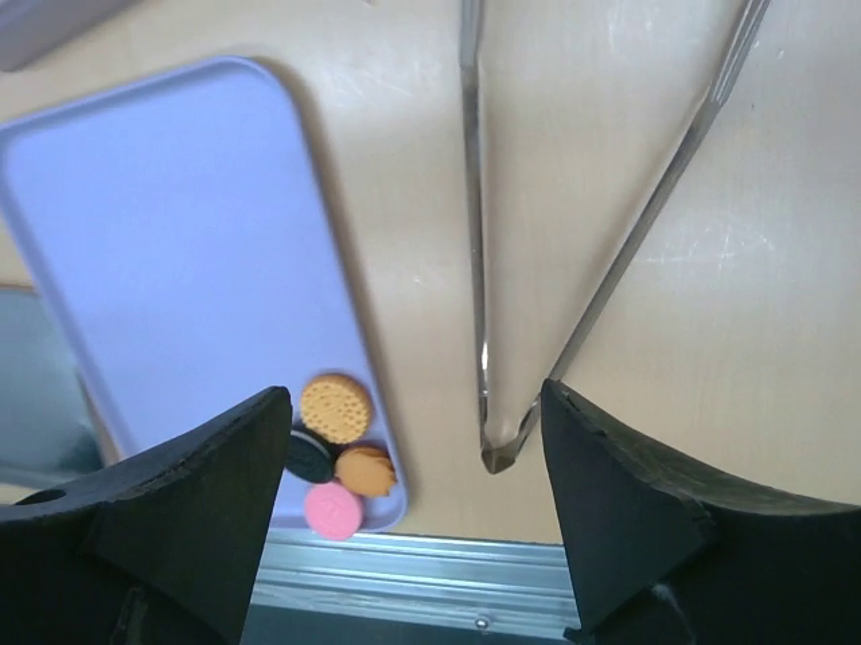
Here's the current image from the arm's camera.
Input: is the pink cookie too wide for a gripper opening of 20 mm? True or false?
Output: true
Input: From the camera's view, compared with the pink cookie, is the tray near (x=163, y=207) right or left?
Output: left
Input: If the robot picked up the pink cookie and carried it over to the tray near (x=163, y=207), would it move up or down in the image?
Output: up
